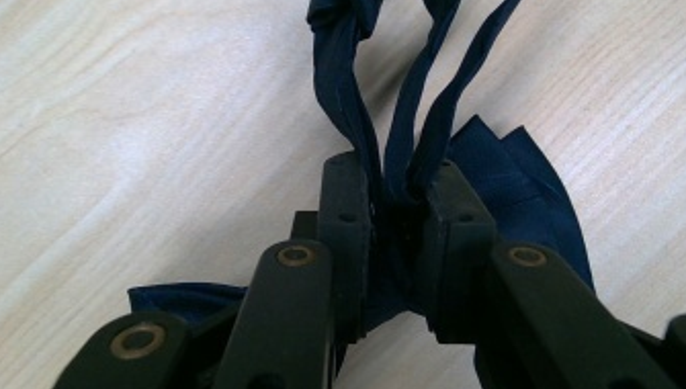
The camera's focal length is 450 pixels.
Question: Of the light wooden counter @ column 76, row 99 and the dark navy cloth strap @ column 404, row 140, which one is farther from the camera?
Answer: The light wooden counter is more distant.

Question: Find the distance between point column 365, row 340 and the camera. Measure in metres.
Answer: It's roughly 0.127 m from the lens.

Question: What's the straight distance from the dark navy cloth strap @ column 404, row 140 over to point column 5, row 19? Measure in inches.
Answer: Roughly 4.9 in in a straight line.

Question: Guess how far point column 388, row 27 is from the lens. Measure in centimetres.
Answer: 12.8 cm or so.

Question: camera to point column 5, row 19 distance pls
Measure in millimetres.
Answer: About 133 mm.

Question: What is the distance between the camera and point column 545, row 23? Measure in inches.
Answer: The camera is 4.9 in from point column 545, row 23.

